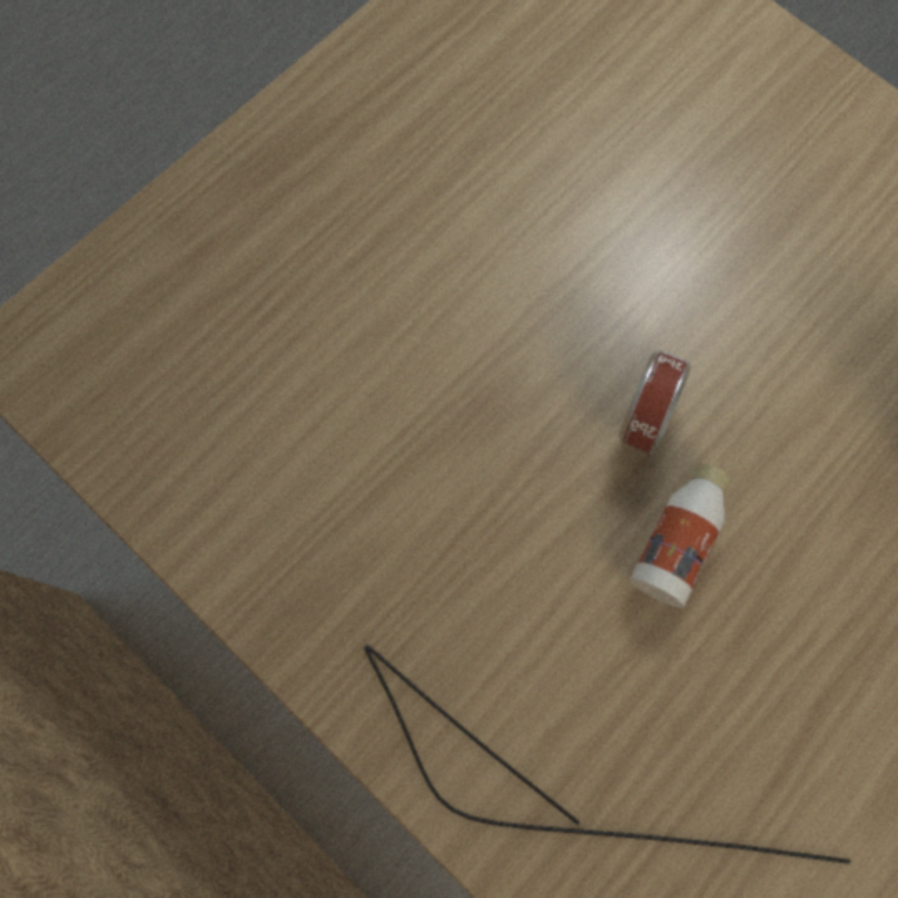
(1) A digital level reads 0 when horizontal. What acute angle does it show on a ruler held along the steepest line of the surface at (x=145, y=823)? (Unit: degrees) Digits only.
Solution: 90
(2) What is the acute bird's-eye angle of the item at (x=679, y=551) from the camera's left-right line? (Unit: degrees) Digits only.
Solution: 61
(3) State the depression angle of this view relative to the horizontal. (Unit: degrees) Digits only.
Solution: 72
